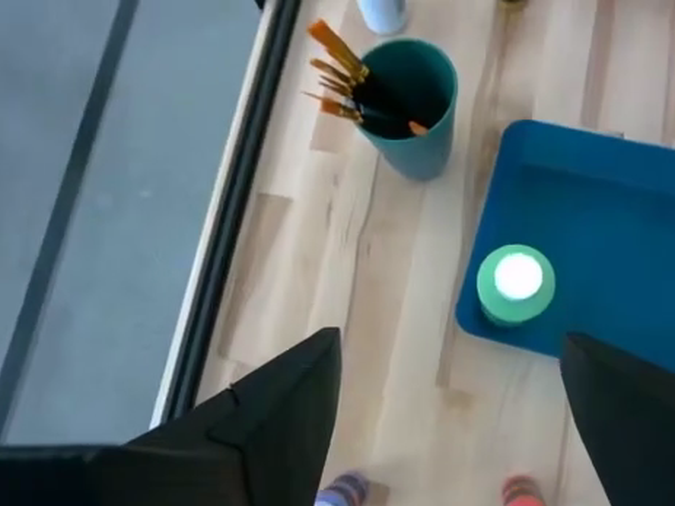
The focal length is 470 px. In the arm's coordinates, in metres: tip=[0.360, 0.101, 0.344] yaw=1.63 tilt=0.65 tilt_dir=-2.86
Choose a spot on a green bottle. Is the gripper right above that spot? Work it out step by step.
Green bottle: pixel (516, 271)
Spot straight below the gripper: (483, 388)
Offset right in the picture ~ 0.026 m
Offset up in the picture ~ 0.061 m
Picture right, in the arm's axes = (cos(yaw), sin(yaw)) = (cos(1.63), sin(1.63)) = (-0.059, 0.998)
Picture up, in the arm's axes = (-sin(yaw), cos(yaw)) = (-0.998, -0.059)
Move = offset right * picture right + offset up * picture up = 0.026 * (-0.059, 0.998) + 0.061 * (-0.998, -0.059) = (-0.062, 0.022) m
New position = tip + move = (0.360, 0.101) + (-0.062, 0.022) = (0.298, 0.123) m
Distance to move = sqrt((-0.062)**2 + 0.022**2) = 0.066 m
Lined up (within 0.02 m)? 0.066 >= 0.02, so no
